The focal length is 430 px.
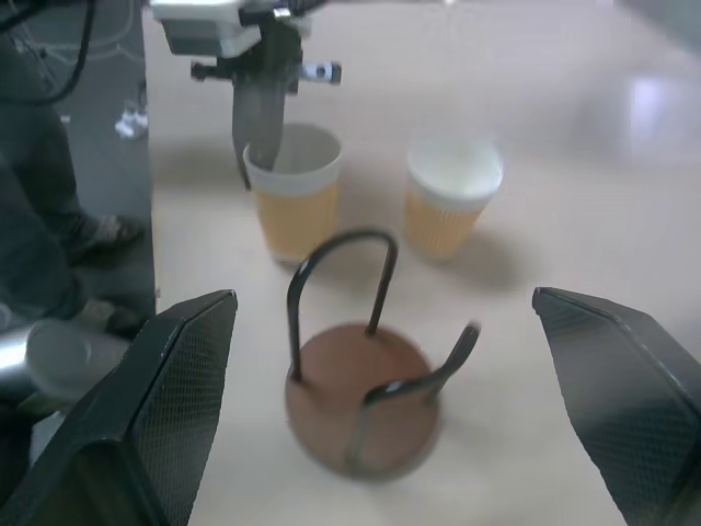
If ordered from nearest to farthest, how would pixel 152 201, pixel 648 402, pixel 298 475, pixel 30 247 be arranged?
1. pixel 648 402
2. pixel 298 475
3. pixel 152 201
4. pixel 30 247

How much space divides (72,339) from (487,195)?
0.43 metres

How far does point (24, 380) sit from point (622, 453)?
48.0 cm

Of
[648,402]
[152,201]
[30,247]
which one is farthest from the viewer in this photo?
[30,247]

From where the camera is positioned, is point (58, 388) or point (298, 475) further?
point (58, 388)

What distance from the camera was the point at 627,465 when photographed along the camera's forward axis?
0.228 feet

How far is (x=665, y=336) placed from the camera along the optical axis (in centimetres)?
7.1

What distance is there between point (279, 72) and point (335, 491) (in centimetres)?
26.1

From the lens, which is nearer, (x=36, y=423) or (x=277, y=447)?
(x=277, y=447)

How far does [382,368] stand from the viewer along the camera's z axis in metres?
0.30

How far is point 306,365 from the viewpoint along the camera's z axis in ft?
0.99

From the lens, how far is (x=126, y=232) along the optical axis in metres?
1.29

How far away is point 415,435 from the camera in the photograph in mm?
278

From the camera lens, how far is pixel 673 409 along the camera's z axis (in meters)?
0.06

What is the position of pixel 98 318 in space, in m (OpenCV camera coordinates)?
(-0.623, 0.140, 1.083)

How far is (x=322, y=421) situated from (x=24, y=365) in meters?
0.30

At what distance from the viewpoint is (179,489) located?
0.07 meters

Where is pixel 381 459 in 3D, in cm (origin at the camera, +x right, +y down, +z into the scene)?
(2.3, 12.3, 26.9)

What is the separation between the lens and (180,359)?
0.07m

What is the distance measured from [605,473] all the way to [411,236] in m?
0.29

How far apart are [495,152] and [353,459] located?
0.782 ft

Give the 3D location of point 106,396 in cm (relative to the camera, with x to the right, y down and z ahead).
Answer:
(-3.4, 1.9, 6.1)
